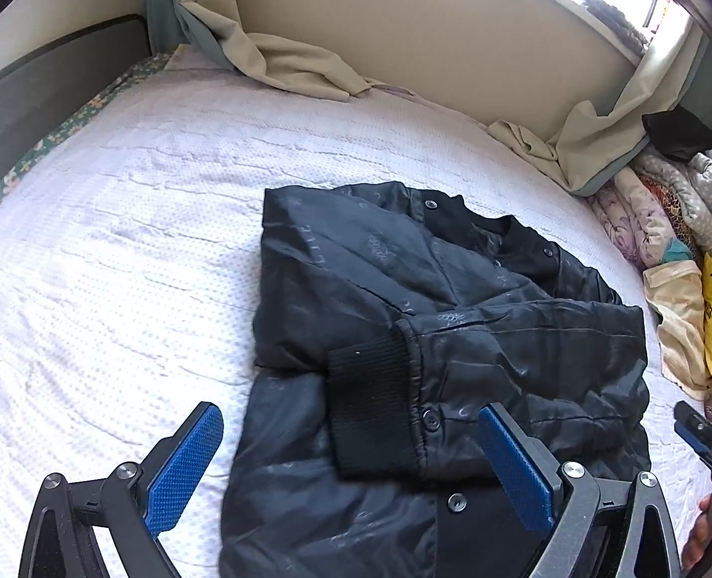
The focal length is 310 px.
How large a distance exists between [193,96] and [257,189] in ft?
1.264

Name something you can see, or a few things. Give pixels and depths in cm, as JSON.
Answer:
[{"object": "white bedspread", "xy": [106, 278], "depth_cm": 23.6}]

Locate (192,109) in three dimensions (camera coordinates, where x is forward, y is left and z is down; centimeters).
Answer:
(46.6, 31.0, -35.9)

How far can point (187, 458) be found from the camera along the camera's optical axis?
0.074 m

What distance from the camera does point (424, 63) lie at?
2.192ft

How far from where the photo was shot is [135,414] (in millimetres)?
174

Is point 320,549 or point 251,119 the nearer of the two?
point 320,549

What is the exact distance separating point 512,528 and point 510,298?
21.8 centimetres

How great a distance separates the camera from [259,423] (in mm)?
173

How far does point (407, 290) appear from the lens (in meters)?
0.251

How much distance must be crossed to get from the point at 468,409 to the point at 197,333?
223 mm

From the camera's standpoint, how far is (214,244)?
11.90 inches

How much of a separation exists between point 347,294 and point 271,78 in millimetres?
604

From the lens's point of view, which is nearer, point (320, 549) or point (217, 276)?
point (320, 549)

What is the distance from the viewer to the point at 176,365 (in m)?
0.209

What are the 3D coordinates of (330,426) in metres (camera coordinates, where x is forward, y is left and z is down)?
(0.189, 0.017, 0.090)

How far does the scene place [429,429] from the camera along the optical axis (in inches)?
7.50

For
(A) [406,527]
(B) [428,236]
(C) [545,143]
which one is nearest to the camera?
(A) [406,527]
